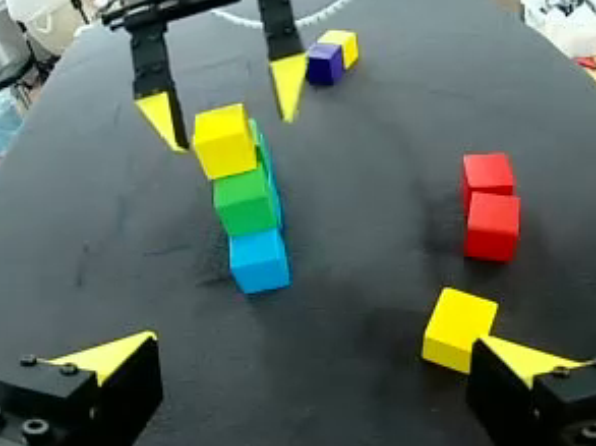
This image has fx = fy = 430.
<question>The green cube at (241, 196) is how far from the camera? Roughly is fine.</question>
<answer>0.24 meters</answer>
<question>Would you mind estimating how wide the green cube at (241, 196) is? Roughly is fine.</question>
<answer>0.03 meters</answer>
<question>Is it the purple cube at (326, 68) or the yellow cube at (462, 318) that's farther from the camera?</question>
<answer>the purple cube</answer>
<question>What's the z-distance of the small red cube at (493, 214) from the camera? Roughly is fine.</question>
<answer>0.24 meters</answer>
